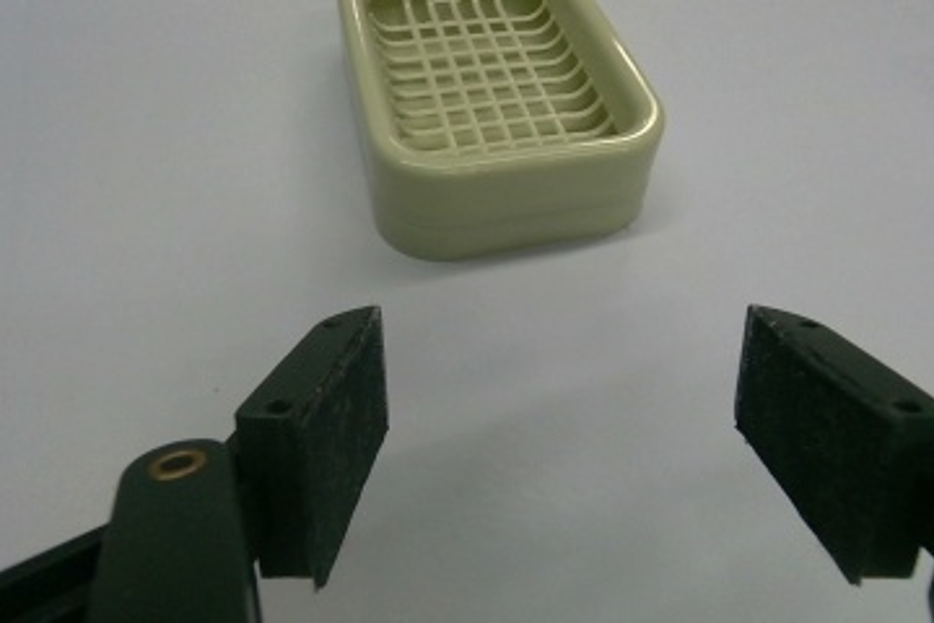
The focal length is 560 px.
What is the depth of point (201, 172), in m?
0.177
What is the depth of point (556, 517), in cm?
12.5
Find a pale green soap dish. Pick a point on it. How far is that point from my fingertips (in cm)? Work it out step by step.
Where the fingertips would meet: at (554, 344), depth ≈ 11.2 cm
Pale green soap dish: at (512, 120), depth ≈ 17.5 cm
Ahead = object depth - fingertip depth = 17.5 - 11.2 = 6.3 cm
Right of the fingertips ≈ -0.7 cm
Down from the fingertips ≈ -6.6 cm
Total distance = sqrt(ahead^2 + right^2 + down^2) = sqrt(6.3^2 + (-0.7)^2 + (-6.6)^2) = 9.2 cm
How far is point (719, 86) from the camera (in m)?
0.222
